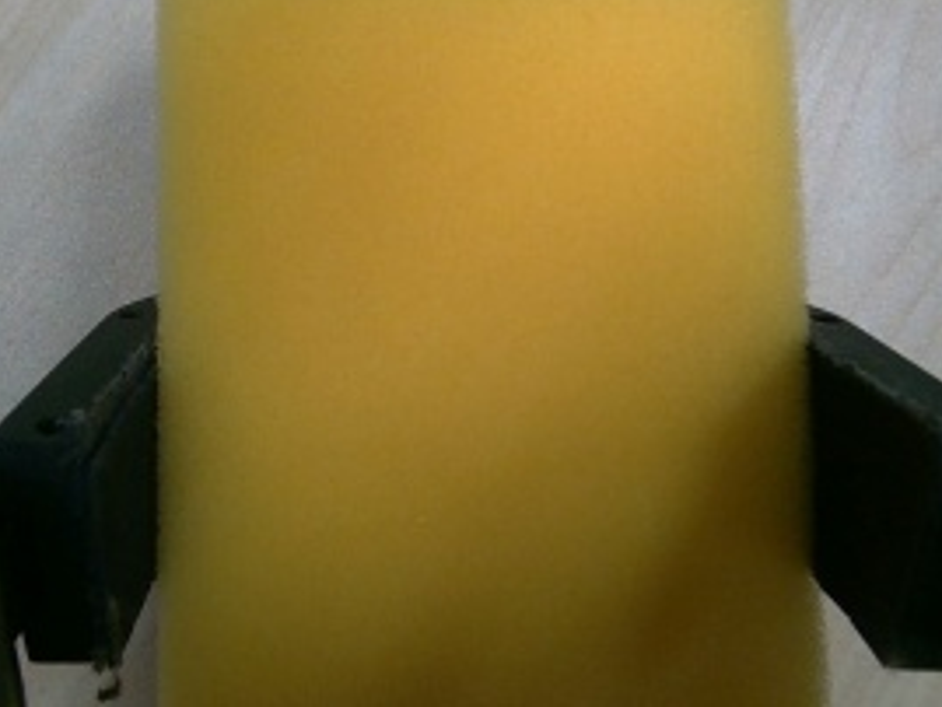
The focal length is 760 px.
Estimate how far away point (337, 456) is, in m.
0.07
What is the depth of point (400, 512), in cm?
7.1
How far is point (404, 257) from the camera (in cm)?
7.1
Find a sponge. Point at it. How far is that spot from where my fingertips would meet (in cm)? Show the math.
Where the fingertips would meet: pixel (468, 330), depth ≈ 11.2 cm
Sponge: pixel (471, 327), depth ≈ 7.1 cm
Forward = object depth − fingertip depth = 7.1 − 11.2 = -4.1 cm
Right of the fingertips ≈ -0.4 cm
Down from the fingertips ≈ -0.3 cm
Straight-line distance = √(forward² + right² + down²) = √((-4.1)² + (-0.4)² + (-0.3)²) = 4.1 cm
